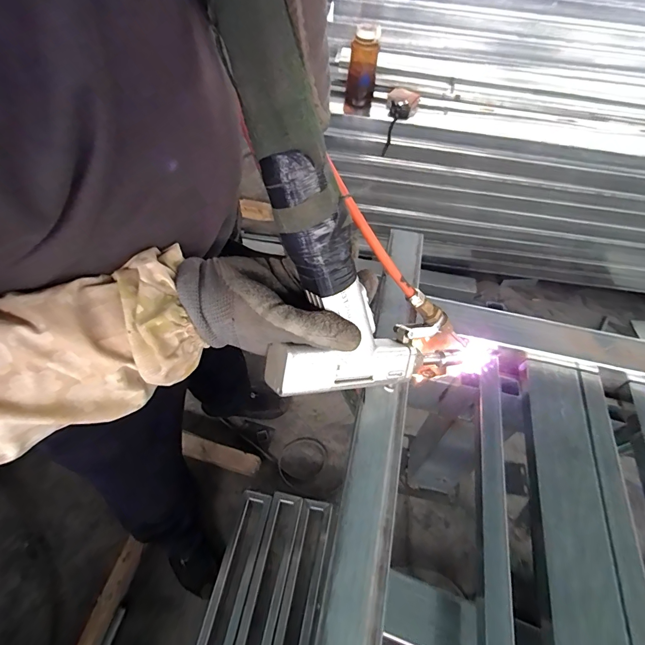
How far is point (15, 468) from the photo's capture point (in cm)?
113.5

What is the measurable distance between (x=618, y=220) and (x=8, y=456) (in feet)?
5.712

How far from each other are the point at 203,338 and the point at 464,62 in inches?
63.42

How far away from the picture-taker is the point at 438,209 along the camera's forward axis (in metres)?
1.441

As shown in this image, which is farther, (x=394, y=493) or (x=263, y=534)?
(x=263, y=534)

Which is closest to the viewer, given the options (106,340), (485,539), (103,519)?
(106,340)

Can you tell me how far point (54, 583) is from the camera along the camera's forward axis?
102.4 centimetres

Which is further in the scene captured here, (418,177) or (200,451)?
(418,177)

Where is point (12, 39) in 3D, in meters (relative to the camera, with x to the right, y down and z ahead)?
(-0.112, -0.102, 0.142)

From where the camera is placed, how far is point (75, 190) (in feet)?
0.637

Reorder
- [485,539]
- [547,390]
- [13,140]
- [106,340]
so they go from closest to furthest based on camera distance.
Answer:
[13,140] < [106,340] < [485,539] < [547,390]

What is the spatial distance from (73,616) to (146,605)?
18.0cm

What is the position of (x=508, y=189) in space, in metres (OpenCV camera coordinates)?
(0.662, -0.472, 1.348)

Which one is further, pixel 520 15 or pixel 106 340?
pixel 520 15

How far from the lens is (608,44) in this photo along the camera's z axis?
134.3 centimetres

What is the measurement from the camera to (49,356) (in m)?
0.241

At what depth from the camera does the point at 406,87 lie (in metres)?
1.351

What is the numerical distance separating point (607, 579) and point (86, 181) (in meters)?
0.449

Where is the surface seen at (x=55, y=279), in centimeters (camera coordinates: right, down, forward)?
(-17.9, -2.9, 25.9)

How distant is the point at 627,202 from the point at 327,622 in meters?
1.593

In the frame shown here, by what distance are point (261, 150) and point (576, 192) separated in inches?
56.46

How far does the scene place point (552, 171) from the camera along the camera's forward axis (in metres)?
1.270

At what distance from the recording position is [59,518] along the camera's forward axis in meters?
1.115
